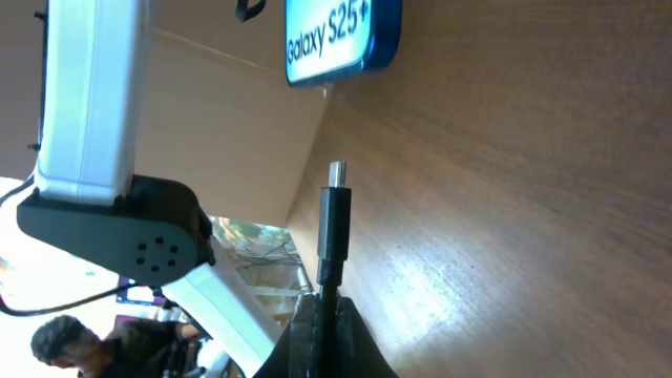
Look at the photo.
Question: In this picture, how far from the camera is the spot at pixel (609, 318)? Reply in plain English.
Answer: Maybe 25.8 cm.

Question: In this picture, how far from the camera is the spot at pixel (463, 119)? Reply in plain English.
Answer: Maybe 43.9 cm.

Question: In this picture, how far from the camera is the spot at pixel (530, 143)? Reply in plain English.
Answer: Maybe 34.8 cm.

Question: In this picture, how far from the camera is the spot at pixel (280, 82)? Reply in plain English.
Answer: Maybe 82.6 cm.

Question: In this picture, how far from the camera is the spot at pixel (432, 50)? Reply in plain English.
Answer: Maybe 53.0 cm.

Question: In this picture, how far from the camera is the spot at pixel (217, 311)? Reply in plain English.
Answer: Maybe 32.9 cm.

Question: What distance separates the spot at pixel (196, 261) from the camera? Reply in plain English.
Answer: The depth is 29.2 cm.

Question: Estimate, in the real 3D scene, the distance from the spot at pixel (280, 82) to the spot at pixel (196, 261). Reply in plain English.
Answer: Best guess: 62.2 cm.

